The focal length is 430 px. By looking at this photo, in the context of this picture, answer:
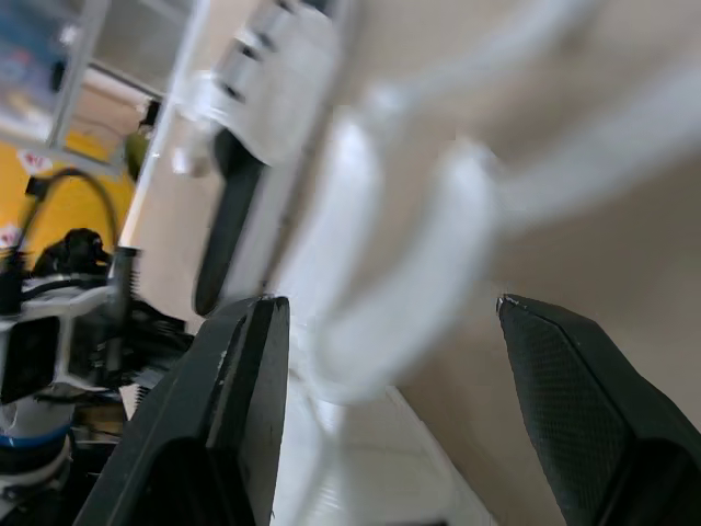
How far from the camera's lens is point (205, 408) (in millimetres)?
58

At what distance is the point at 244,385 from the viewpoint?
6.2 cm

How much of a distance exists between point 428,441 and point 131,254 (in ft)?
0.672

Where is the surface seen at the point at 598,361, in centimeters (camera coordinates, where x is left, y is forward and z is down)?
(-3.9, 6.7, 1.5)

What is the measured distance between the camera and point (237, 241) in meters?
0.295

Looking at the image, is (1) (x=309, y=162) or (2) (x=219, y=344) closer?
(2) (x=219, y=344)

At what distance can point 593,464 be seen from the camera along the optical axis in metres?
0.065

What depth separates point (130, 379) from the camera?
0.851ft

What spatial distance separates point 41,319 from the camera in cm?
22.9

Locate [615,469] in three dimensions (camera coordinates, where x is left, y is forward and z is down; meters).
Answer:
(-0.037, 0.060, 0.028)

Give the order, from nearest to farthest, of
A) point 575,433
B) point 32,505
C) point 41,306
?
1. point 575,433
2. point 41,306
3. point 32,505

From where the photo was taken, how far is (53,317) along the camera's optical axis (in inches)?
9.26

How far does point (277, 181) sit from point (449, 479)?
216mm

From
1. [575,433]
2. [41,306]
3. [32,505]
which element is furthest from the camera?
[32,505]

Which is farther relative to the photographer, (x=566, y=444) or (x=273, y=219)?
(x=273, y=219)

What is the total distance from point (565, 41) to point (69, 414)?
430 millimetres

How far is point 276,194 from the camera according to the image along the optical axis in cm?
28.8

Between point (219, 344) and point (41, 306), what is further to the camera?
point (41, 306)

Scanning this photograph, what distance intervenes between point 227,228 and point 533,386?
26.6cm

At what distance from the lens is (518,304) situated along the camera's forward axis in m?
0.091

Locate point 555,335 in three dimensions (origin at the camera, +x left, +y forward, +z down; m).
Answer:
(-0.035, 0.074, 0.012)
